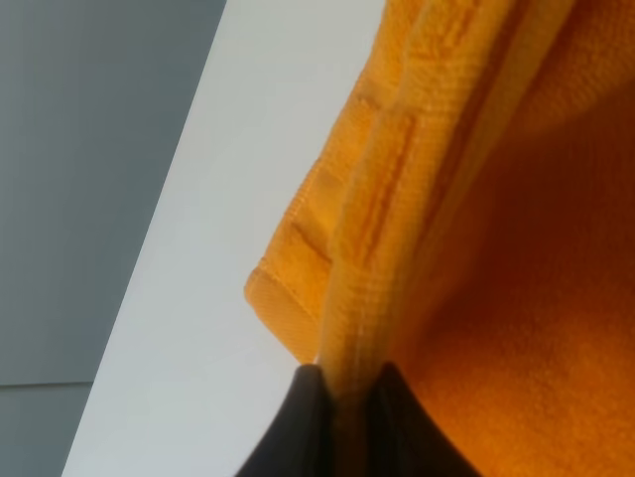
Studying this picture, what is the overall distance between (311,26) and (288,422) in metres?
0.207

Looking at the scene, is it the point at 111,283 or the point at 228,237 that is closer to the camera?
the point at 228,237

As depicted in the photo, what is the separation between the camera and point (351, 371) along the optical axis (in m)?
0.102

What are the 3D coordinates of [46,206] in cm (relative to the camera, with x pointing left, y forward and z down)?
(20.4, 45.8, -2.3)

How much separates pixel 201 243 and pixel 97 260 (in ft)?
0.525

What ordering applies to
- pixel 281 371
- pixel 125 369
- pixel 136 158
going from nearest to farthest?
pixel 281 371
pixel 125 369
pixel 136 158

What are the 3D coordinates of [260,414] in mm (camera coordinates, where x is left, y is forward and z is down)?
(23, 253, 74)

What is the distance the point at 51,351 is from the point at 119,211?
0.390ft

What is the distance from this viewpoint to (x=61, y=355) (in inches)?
17.15

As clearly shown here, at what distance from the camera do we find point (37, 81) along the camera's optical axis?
430 mm

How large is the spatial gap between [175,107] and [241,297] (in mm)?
169

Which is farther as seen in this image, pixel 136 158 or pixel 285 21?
pixel 136 158

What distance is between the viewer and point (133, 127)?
0.409 metres

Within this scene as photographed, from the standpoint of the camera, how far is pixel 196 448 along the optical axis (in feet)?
0.910

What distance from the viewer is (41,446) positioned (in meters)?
0.444

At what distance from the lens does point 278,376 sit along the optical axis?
250mm

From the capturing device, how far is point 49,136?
17.58 inches

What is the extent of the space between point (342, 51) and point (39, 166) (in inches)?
11.98

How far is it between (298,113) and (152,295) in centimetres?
13.0

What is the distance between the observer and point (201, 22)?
37.3 cm

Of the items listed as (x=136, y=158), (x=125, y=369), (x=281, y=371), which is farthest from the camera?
(x=136, y=158)

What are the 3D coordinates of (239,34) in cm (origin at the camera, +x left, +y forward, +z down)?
(3.7, 29.5, -9.8)
